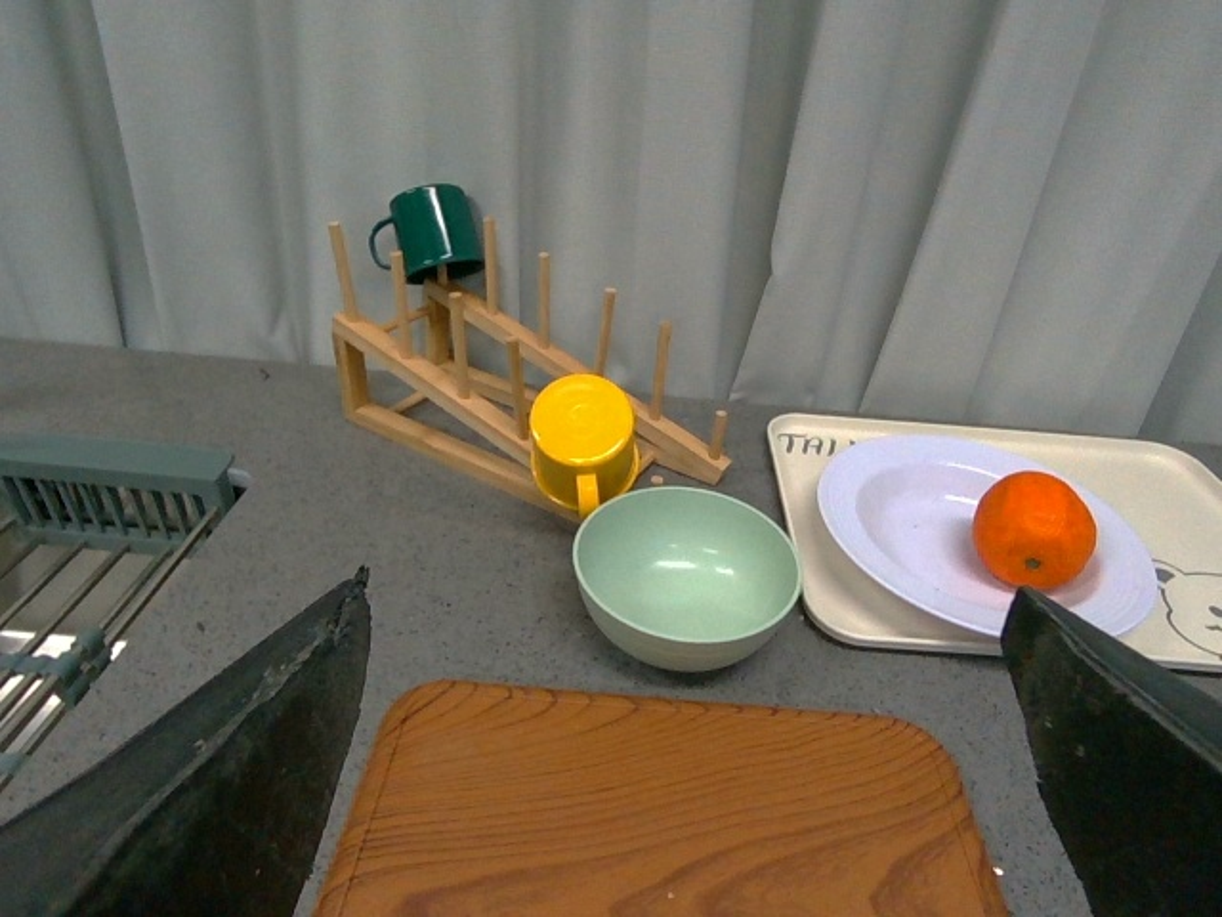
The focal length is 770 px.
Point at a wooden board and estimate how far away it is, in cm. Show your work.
Pixel: (506, 801)
Edges: (356, 799), (965, 799)
Span in pixels = 965 - 356 = 609 px
Real span ≈ 30.6 cm
Depth = focal length · real span / span in pixels = 770 · 30.6 / 609 = 38.7 cm
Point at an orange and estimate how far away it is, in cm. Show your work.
Pixel: (1033, 526)
Edges: (990, 488), (1076, 574)
Span in pixels = √((1076 - 990)² + (574 - 488)²) = 122 px
Real span ≈ 7.8 cm
Depth = focal length · real span / span in pixels = 770 · 7.8 / 122 = 49.2 cm
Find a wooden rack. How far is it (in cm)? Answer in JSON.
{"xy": [379, 344], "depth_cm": 60.3}
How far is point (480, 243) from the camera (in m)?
0.675
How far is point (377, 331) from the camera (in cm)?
61.1
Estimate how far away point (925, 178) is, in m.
0.631
